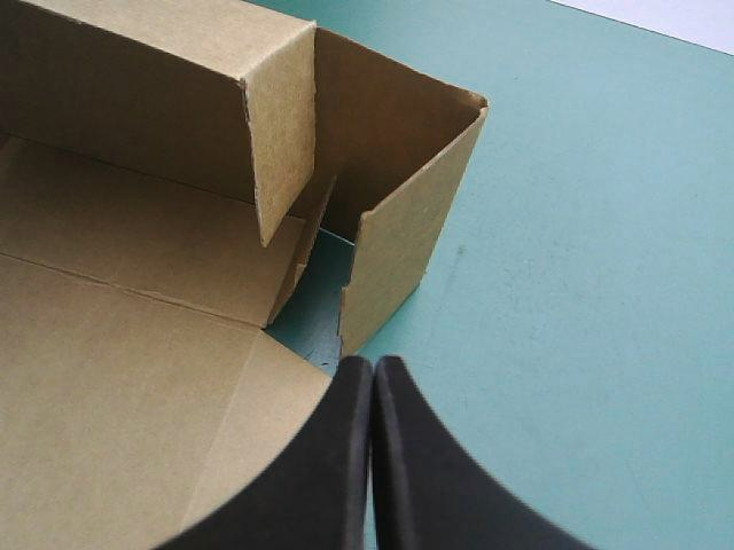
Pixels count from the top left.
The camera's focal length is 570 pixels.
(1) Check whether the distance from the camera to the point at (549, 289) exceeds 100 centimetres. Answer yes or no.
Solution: No.
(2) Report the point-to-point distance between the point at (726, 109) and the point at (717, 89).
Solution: 2.7 centimetres.
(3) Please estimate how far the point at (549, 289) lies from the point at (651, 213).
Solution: 13.4 centimetres.
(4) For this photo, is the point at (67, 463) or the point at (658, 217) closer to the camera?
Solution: The point at (67, 463).
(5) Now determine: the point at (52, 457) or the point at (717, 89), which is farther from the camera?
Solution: The point at (717, 89).
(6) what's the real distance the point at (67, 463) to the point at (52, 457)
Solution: 1.0 centimetres.
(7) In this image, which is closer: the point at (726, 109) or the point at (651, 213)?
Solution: The point at (651, 213).
